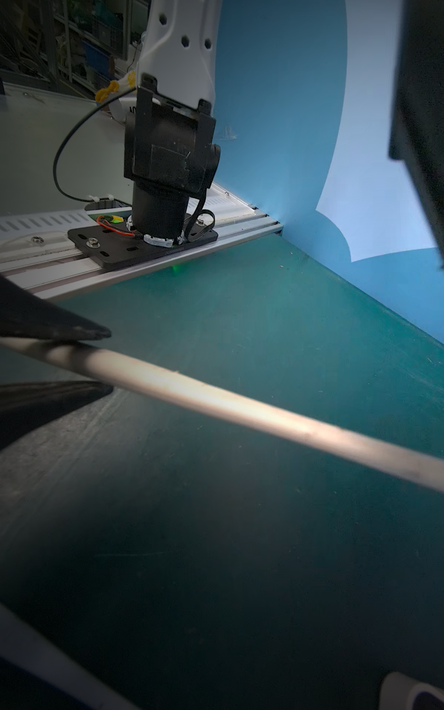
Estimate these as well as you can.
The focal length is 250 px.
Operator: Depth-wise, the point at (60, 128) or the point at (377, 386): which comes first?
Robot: The point at (377, 386)
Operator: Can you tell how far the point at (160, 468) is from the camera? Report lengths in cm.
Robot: Approx. 18.2 cm
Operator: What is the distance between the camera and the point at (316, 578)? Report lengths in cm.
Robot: Approx. 17.3 cm
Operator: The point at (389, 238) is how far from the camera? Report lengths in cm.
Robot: Approx. 45.2 cm
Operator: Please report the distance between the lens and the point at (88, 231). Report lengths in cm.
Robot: Approx. 29.8 cm
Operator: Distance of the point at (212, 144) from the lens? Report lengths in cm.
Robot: Approx. 25.3 cm
